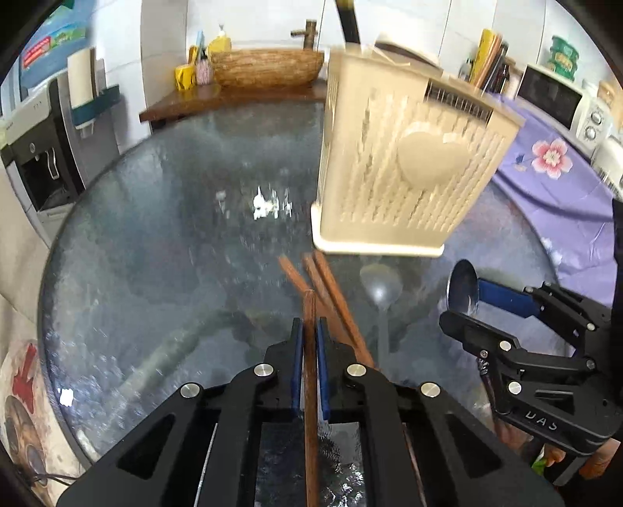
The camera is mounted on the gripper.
Input: How far is the surface at column 402, row 246 from where the picture was taken, in cm?
Output: 20.6 cm
Input: Camera distance of the surface at column 270, row 383, in cm?
Output: 7.0 cm
Input: Next: the surface at column 507, row 172 or the surface at column 190, row 166, which is closer to the camera?
Output: the surface at column 190, row 166
